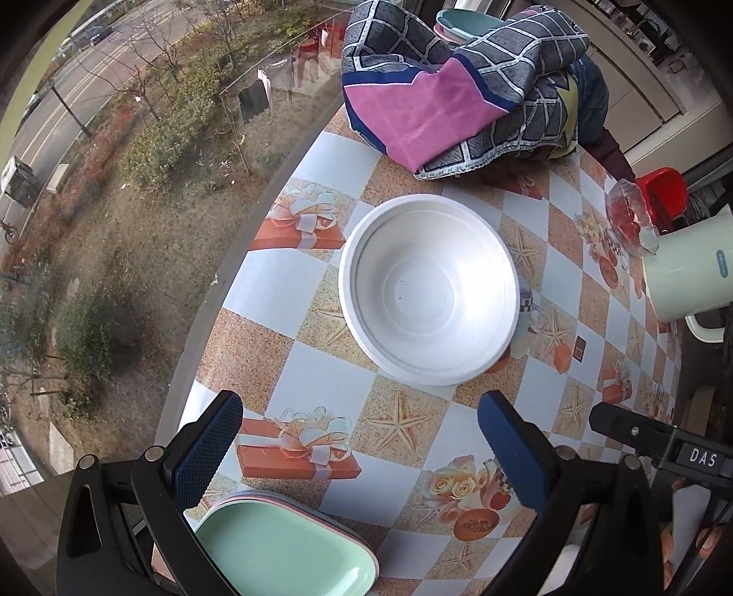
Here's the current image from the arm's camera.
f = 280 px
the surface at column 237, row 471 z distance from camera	17.8 centimeters
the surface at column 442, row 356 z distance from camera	19.0 centimeters
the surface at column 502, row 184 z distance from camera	25.2 centimeters
